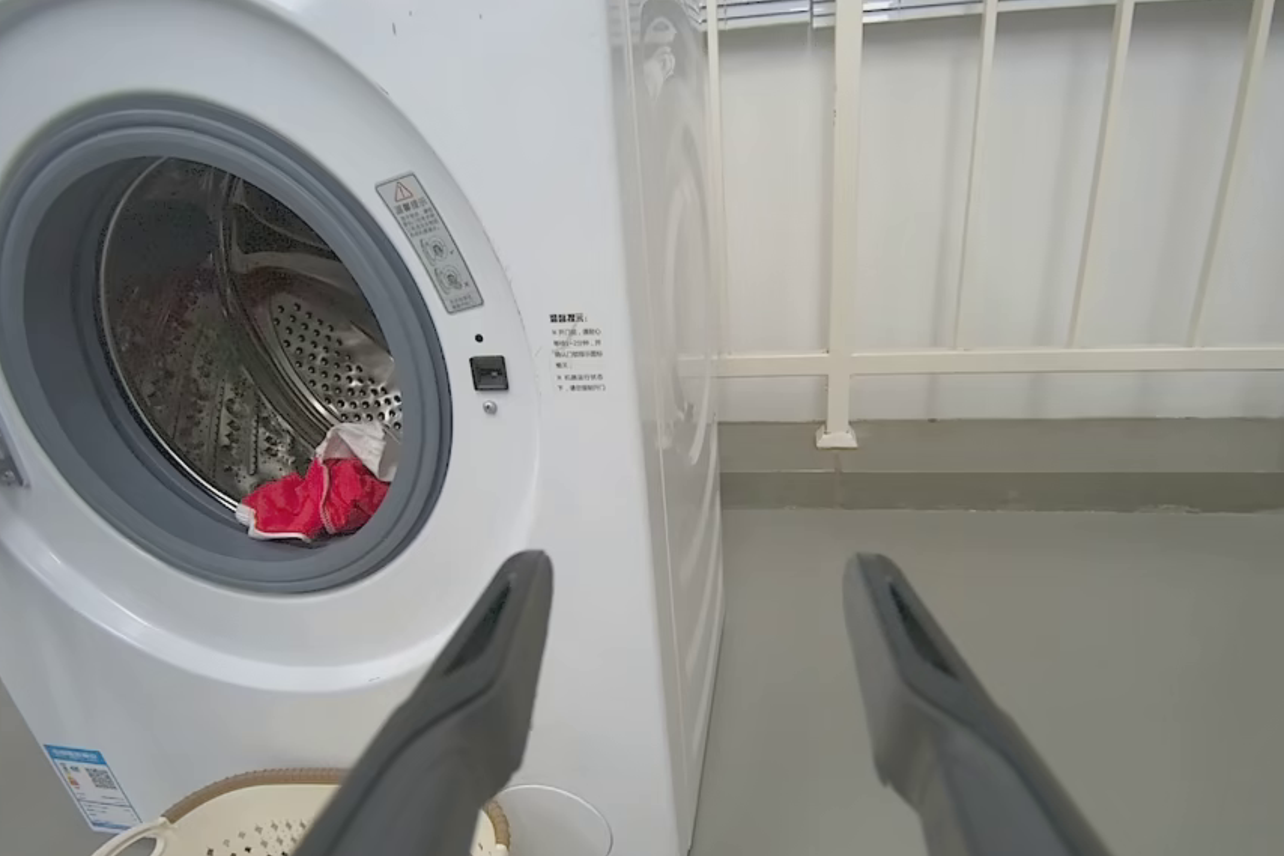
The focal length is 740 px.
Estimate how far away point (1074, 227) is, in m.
1.300
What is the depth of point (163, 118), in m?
0.428
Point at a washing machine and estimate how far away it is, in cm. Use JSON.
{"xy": [56, 316], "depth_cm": 53.2}
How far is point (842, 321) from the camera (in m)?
1.346
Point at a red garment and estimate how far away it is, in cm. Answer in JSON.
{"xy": [310, 504], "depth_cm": 61.3}
